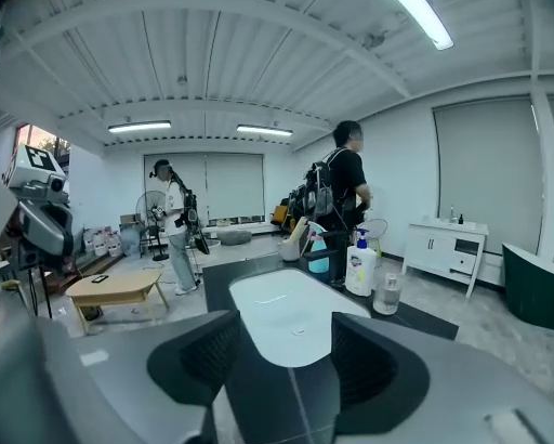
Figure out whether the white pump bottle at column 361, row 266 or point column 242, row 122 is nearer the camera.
the white pump bottle at column 361, row 266

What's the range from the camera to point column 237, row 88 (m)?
approx. 2.266 m

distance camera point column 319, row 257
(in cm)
approx. 48.7 cm

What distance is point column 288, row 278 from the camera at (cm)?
approx. 61.3 cm

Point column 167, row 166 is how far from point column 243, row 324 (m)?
approx. 2.040 m

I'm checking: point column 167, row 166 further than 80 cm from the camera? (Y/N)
Y

